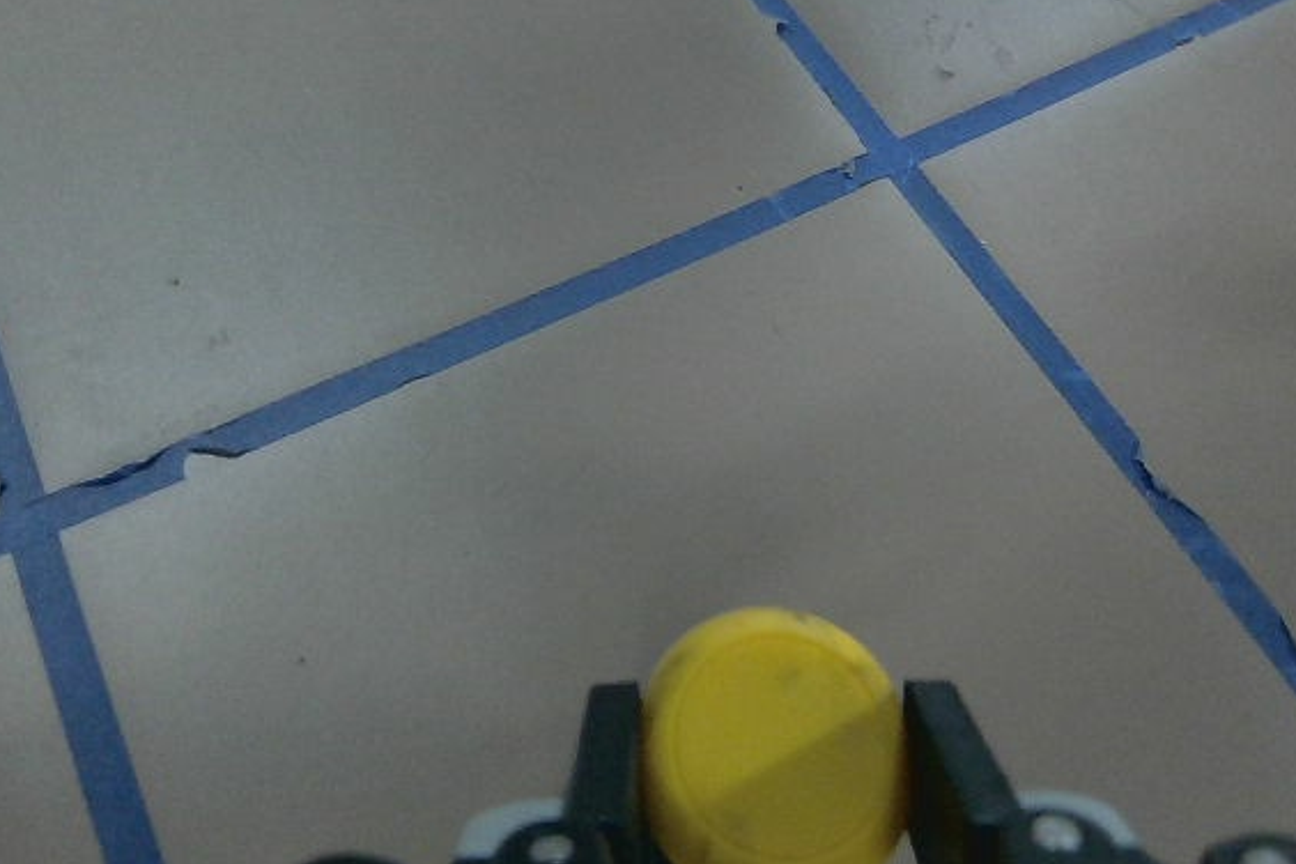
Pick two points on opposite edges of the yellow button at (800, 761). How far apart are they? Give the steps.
True span ≈ 3.4 cm
Edges: (644, 761), (904, 761)
Span in the image = 904 - 644 = 260 px
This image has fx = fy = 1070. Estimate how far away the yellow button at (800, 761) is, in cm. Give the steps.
Depth = focal length × true span / span in the image = 1070 × 3.4 / 260 = 14.0 cm
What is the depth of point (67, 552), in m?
0.24
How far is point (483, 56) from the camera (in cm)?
31.8
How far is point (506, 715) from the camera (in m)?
0.23
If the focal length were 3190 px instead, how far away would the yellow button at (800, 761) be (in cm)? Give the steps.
Depth = focal length × true span / span in the image = 3190 × 3.4 / 260 = 41.7 cm
